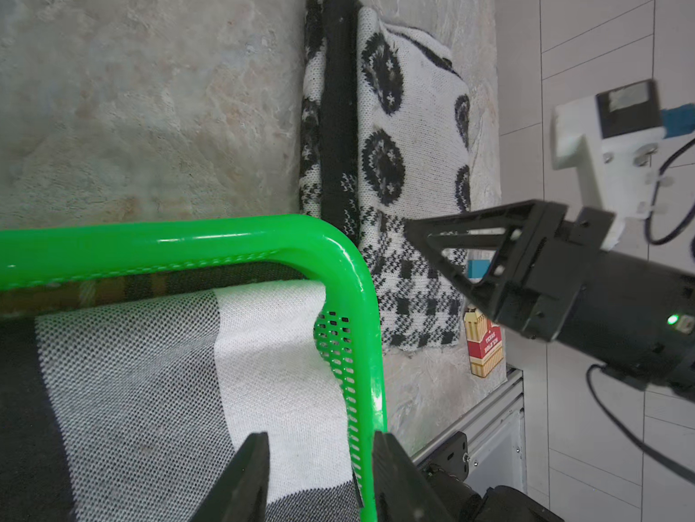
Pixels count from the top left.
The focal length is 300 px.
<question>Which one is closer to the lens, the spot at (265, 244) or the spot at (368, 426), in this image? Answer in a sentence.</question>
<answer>The nearer to the camera, of the spot at (265, 244) and the spot at (368, 426), is the spot at (265, 244).</answer>
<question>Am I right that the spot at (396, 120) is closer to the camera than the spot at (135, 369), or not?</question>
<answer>No</answer>
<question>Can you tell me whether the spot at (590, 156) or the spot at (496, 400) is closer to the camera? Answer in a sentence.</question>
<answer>Comparing how far the spot at (590, 156) and the spot at (496, 400) are from the camera, the nearer is the spot at (590, 156).</answer>
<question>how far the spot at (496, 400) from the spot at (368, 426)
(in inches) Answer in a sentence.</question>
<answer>Between the spot at (496, 400) and the spot at (368, 426), the distance is 16.5 inches.</answer>
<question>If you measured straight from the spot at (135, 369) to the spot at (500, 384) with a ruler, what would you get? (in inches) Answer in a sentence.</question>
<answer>Going straight from the spot at (135, 369) to the spot at (500, 384) covers 23.0 inches.</answer>
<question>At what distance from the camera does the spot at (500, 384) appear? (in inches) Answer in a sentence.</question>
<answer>The spot at (500, 384) has a depth from the camera of 21.9 inches.</answer>
